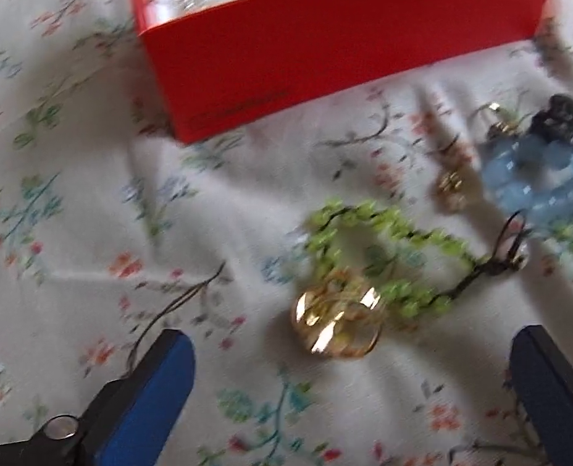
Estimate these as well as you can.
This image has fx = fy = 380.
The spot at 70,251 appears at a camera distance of 158mm.
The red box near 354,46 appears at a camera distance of 161mm.
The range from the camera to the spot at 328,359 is 137mm.
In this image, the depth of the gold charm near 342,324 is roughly 139mm.
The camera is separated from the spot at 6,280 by 157mm.
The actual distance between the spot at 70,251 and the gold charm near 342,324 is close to 103mm.
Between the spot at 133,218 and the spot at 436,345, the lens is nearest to the spot at 436,345.
